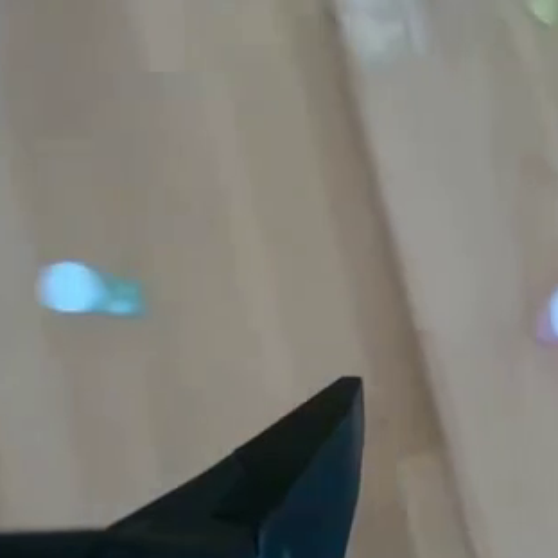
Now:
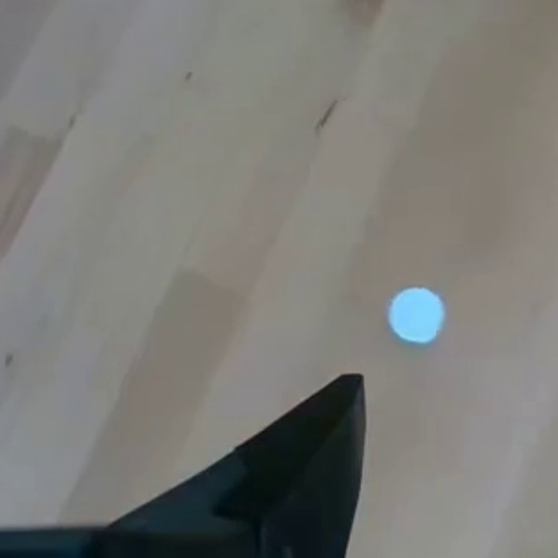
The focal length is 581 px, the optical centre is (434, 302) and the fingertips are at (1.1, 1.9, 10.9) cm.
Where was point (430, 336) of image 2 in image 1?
[122, 311]
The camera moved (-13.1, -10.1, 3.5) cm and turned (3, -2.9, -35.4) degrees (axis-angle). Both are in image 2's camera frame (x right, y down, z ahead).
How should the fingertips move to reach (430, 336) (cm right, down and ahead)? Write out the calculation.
In image 1: (122, 311)
Lens distortion: small
Without the rotation = (122, 311) rotated by (-3, 2.9, 35.4) degrees = (200, 170)
Shift in x = 200 - 430 = -230 px
Pixels from centre = 200 - 434 = -234 px
Depth = (focal length * move right - pixels from centre * move ahead) / shift = (581 * (-13.1) - (-234) * 3.5) / (-230) = (-7611.1 - (-819)) / (-230) = -6792.1 / (-230) = 29.5 cm
Right of the camera = (x - centre x) * depth / focal length = (430 - 434) * 29.5 / 581 = -0.2 cm
Down from the camera = (y - centre y) * depth / focal length = (336 - 302) * 29.5 / 581 = 1.7 cm
From the fingertips = (right, down, depth) - fingertips = (-0.2, 1.7, 29.5) - (1.1, 1.9, 10.9) = (-1.3, -0.2, 18.6) cm
Between the fingers? no
